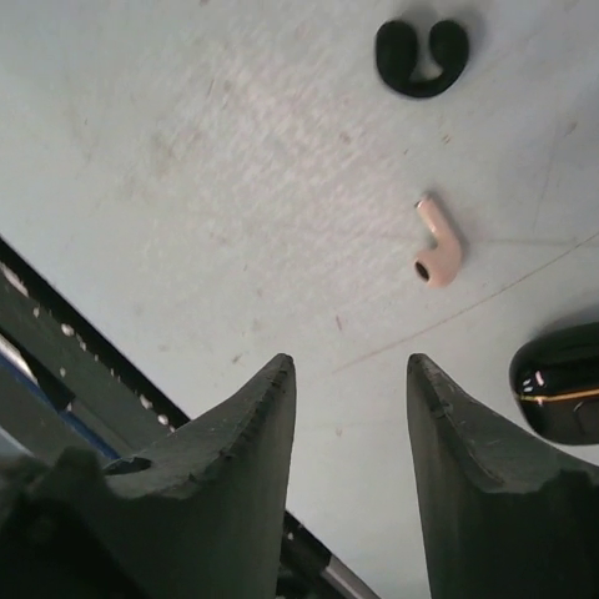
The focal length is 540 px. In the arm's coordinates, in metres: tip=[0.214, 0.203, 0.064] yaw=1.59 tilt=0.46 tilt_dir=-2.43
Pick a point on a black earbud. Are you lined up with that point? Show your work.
Black earbud: pixel (396, 36)
Where the gripper would land: (399, 268)
Offset right in the picture ≈ -0.001 m
Offset up in the picture ≈ 0.078 m
Picture right, in the arm's axes = (cos(yaw), sin(yaw)) = (cos(1.59), sin(1.59)) = (-0.019, 1.000)
Picture up, in the arm's axes = (-sin(yaw), cos(yaw)) = (-1.000, -0.019)
Move = offset right * picture right + offset up * picture up = -0.001 * (-0.019, 1.000) + 0.078 * (-1.000, -0.019) = (-0.078, -0.002) m
New position = tip + move = (0.214, 0.203) + (-0.078, -0.002) = (0.136, 0.201) m
Distance to move = sqrt((-0.078)^2 + (-0.002)^2) = 0.078 m
Lined up (within 0.02 m)? 0.078 >= 0.02, so no
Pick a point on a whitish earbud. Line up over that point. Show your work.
Whitish earbud: pixel (437, 262)
Where the gripper would land: (399, 268)
Offset right in the picture ≈ 0.014 m
Offset up in the picture ≈ 0.004 m
Picture right, in the arm's axes = (cos(yaw), sin(yaw)) = (cos(1.59), sin(1.59)) = (-0.019, 1.000)
Picture up, in the arm's axes = (-sin(yaw), cos(yaw)) = (-1.000, -0.019)
Move = offset right * picture right + offset up * picture up = 0.014 * (-0.019, 1.000) + 0.004 * (-1.000, -0.019) = (-0.004, 0.014) m
New position = tip + move = (0.214, 0.203) + (-0.004, 0.014) = (0.210, 0.217) m
Distance to move = sqrt((-0.004)^2 + 0.014^2) = 0.015 m
Already lined up (within 0.02 m)? 0.015 < 0.02, so yes
